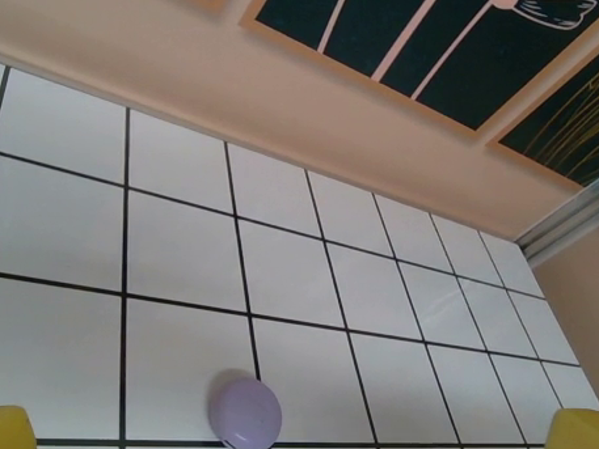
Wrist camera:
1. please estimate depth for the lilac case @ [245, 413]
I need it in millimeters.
About 326 millimeters
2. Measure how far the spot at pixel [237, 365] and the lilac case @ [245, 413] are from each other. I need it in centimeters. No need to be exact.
About 5 centimeters
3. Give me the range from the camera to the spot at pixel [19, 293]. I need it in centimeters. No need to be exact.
About 31 centimeters
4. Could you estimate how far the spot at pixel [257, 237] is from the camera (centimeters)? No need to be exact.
About 47 centimeters
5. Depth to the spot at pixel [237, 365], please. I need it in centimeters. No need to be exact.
About 37 centimeters
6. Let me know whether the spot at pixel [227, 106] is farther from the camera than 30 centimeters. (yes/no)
Yes
